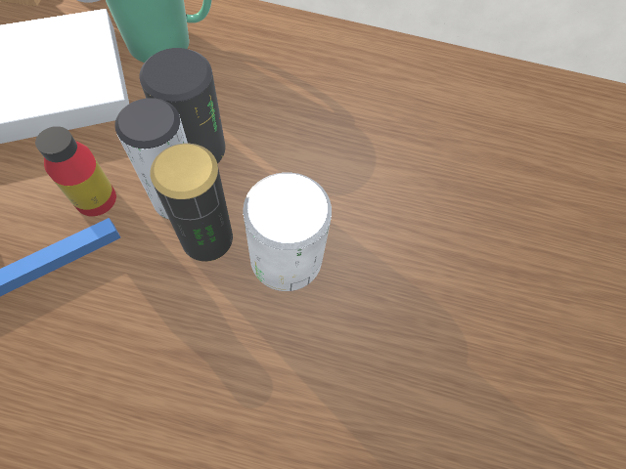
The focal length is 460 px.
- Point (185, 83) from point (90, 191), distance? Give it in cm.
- 14 cm
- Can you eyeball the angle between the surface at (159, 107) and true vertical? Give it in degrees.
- 89 degrees
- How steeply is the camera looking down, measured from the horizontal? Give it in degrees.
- 64 degrees
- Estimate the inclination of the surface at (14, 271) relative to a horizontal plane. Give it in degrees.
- 0 degrees
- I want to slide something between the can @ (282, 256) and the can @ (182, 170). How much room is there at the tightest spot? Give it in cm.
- 2 cm
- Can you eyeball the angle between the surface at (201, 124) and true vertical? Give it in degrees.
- 0 degrees
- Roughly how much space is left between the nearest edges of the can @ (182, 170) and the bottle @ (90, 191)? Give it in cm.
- 8 cm
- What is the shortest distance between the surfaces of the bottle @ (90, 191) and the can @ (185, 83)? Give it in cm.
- 7 cm
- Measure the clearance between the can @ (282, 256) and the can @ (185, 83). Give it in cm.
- 10 cm
